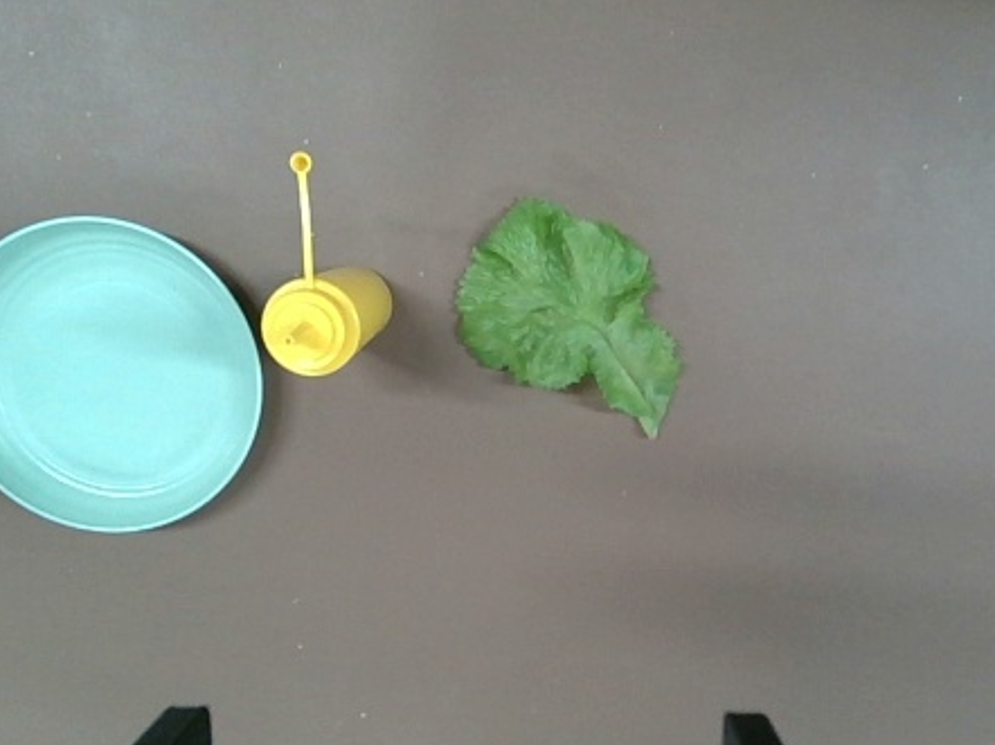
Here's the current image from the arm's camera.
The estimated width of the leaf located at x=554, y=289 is 13.8 centimeters.
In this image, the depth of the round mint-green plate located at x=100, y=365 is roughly 55.2 centimeters.
